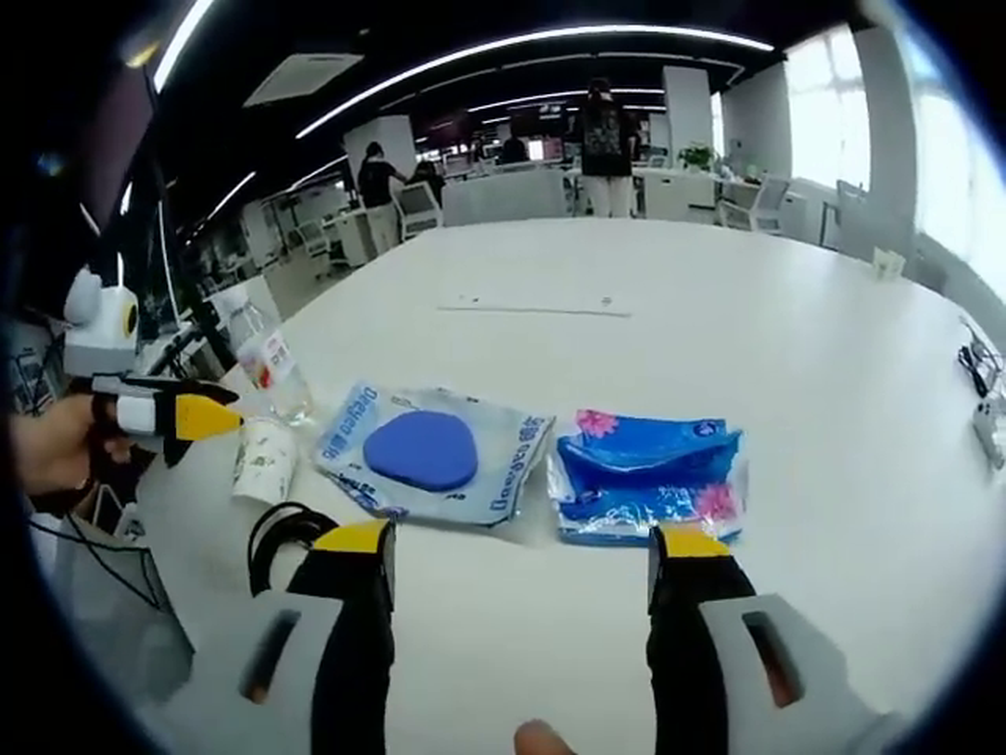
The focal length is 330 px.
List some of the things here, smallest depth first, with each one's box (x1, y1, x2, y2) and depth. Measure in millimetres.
1. white blue plastic packet: [547, 411, 748, 546]; 211 mm
2. black coiled cable: [247, 502, 338, 596]; 217 mm
3. white paper cup: [233, 417, 297, 505]; 220 mm
4. white blue plastic packet: [314, 382, 553, 527]; 259 mm
5. blue oval sponge: [363, 411, 478, 492]; 262 mm
6. clear plastic bottle: [225, 291, 313, 425]; 268 mm
7. office chair: [717, 175, 791, 236]; 1800 mm
8. green potted plant: [677, 143, 715, 171]; 2328 mm
9. office chair: [393, 181, 443, 241]; 2655 mm
10. office chair: [297, 222, 330, 258]; 3865 mm

